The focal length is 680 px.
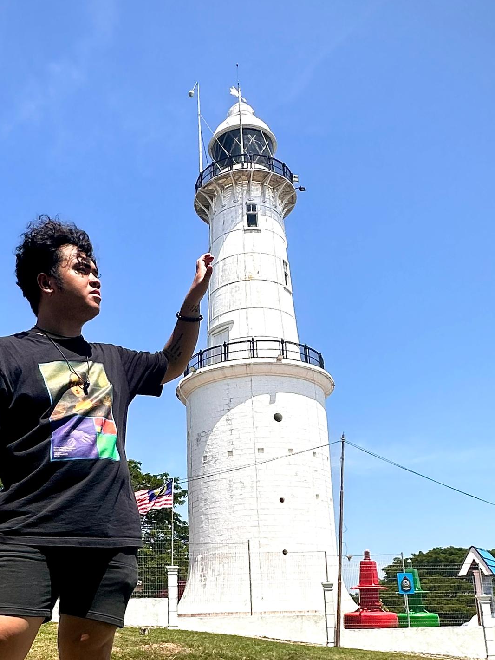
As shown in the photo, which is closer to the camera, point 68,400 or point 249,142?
point 68,400

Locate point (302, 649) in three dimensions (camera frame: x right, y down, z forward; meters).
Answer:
(1.29, 7.36, 14.94)

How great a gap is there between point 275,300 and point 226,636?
13502mm

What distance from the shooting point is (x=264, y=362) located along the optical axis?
926 inches

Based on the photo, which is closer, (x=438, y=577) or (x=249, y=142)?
(x=438, y=577)

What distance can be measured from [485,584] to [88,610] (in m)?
20.9

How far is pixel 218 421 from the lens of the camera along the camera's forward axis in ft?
76.6

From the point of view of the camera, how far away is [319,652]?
14.8 metres

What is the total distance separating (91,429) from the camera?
3.14 m

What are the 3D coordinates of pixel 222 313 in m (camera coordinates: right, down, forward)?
(-0.97, -0.57, 26.03)

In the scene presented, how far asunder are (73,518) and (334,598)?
19.2 m

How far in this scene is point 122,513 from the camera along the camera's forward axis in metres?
3.01

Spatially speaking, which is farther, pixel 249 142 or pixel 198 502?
pixel 249 142

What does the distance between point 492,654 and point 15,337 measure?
19703 mm

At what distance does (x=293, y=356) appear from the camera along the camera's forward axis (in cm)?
2473

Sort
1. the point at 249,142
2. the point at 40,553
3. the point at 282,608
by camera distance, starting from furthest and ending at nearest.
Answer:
1. the point at 249,142
2. the point at 282,608
3. the point at 40,553

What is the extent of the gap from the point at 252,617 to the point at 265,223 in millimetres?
15295

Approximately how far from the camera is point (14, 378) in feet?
10.2

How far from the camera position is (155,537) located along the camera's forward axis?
92.9ft

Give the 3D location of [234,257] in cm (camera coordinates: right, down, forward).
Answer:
(-54, -270, 2690)

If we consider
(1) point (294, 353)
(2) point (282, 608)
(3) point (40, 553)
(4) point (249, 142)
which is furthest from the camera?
(4) point (249, 142)

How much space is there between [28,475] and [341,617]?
17.8m

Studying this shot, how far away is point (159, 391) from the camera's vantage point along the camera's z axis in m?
3.77
